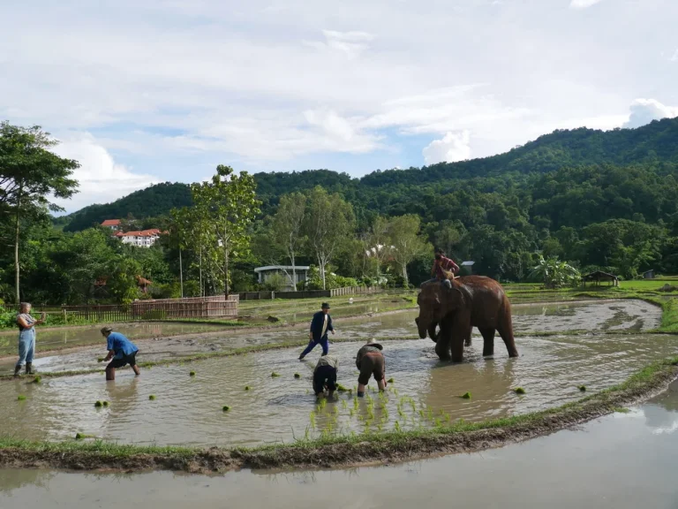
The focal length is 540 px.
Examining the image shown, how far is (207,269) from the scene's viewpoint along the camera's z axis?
5206cm

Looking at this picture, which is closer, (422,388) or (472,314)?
(422,388)

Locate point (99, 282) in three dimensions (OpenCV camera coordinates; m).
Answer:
(-18.05, 2.09, 40.69)

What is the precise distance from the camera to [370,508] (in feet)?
20.2

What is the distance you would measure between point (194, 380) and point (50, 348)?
10.3 meters

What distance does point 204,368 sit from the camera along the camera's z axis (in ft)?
51.1

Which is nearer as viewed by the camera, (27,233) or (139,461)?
(139,461)

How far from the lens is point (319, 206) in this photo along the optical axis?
63219 millimetres

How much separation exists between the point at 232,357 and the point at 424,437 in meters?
10.5

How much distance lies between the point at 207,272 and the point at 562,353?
41231 millimetres

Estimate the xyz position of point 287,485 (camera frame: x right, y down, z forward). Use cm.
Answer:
(-66, 296, 693)

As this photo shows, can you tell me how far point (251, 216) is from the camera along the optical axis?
40.3 m

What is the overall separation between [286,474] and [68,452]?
3.37m

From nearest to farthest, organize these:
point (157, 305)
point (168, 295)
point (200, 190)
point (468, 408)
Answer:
point (468, 408)
point (157, 305)
point (200, 190)
point (168, 295)

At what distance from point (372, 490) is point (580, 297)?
41.7 m

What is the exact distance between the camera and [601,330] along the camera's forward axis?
21328mm

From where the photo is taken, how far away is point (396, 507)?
6.16 metres

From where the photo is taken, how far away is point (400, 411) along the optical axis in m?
9.95

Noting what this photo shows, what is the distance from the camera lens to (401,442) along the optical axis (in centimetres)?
786

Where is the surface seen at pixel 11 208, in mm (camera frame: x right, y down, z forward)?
(-21419, -3027, 35281)

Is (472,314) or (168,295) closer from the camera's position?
(472,314)

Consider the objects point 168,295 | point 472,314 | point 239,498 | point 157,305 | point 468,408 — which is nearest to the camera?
point 239,498

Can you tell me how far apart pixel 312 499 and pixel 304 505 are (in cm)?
17
